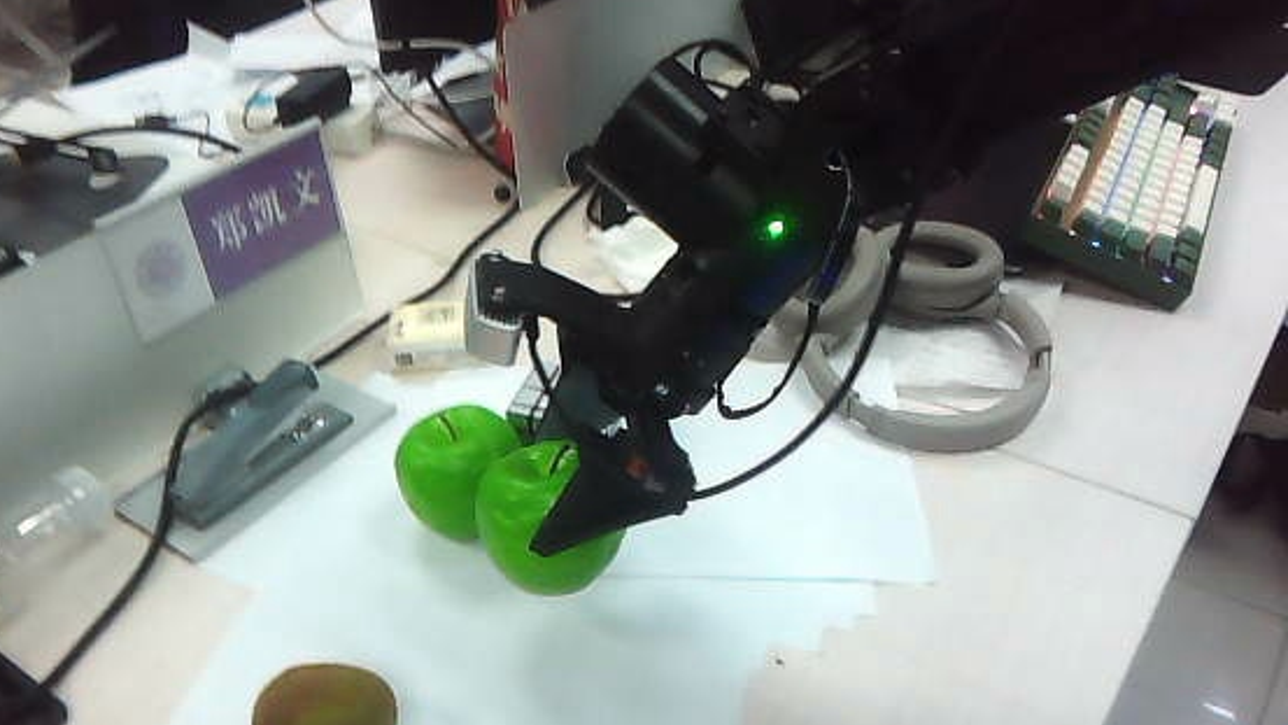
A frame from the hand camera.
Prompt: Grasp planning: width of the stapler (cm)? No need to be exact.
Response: 5cm

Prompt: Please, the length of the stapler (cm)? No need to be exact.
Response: 12cm

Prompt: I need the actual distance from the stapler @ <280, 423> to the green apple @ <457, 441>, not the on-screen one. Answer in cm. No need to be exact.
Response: 15cm

